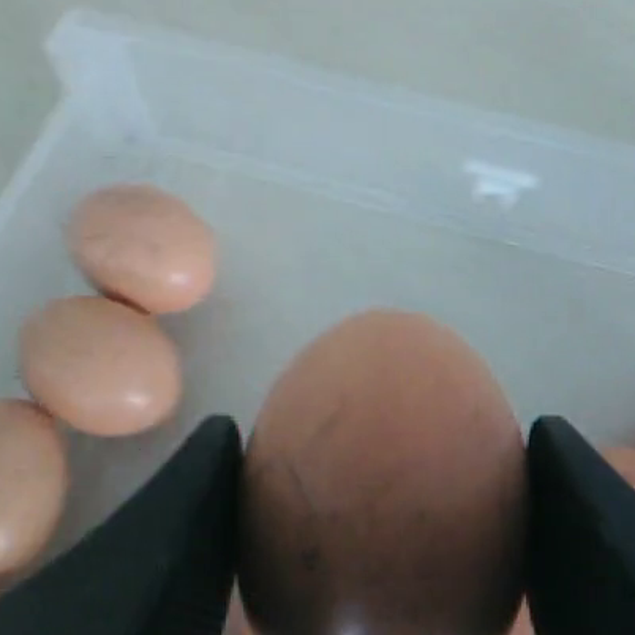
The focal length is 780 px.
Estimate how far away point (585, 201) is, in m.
0.300
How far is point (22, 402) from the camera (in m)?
0.251
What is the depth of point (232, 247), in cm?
31.8
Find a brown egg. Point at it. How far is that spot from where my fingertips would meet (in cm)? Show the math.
Where the fingertips would meet: at (387, 473), depth ≈ 12.0 cm
Brown egg: at (100, 362), depth ≈ 24.6 cm
Forward = object depth − fingertip depth = 24.6 − 12.0 = 12.6 cm
Right of the fingertips ≈ -9.0 cm
Down from the fingertips ≈ -0.2 cm
Total distance = √(forward² + right² + down²) = √(12.6² + (-9.0)² + (-0.2)²) = 15.5 cm
